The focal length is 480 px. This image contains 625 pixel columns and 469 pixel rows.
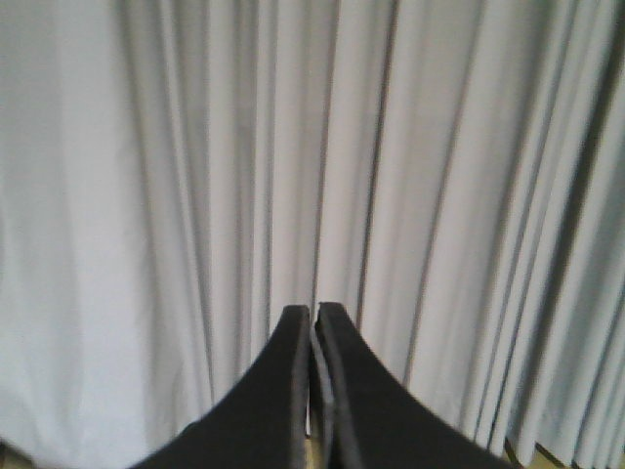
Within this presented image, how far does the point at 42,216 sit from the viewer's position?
92.2cm

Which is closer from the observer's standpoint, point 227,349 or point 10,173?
point 10,173

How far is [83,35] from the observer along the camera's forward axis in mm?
824

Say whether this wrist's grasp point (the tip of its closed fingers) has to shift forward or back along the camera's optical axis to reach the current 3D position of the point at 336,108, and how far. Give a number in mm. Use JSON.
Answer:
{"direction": "forward", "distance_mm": 798}

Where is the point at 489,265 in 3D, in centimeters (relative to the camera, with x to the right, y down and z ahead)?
(37.2, 9.6, 103.5)

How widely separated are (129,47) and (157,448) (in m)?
0.853

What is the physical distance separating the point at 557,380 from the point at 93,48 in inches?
46.25

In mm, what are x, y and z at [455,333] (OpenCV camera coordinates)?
(322, 260, 1112)

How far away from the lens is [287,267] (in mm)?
1043

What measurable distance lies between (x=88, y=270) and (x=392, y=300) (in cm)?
64.0

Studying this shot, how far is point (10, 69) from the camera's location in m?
0.836

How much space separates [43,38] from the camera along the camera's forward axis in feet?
2.744

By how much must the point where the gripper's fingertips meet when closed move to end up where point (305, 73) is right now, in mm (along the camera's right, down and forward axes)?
(-18, -301, 776)

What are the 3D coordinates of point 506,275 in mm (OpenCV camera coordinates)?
(394, 113, 1003)

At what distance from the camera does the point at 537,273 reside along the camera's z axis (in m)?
0.986

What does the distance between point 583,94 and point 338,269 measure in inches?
22.47

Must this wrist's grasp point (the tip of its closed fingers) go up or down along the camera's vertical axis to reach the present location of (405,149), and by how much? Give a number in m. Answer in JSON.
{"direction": "up", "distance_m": 0.167}

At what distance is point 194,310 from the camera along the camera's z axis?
3.609 ft

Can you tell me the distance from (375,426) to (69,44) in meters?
0.938

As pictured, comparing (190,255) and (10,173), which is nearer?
(10,173)

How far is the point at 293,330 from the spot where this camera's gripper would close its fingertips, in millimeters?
20

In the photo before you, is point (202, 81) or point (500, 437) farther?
point (500, 437)

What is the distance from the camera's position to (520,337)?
104.5cm

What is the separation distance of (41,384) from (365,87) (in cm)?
87.9

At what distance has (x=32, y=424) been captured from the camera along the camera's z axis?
101.9 centimetres
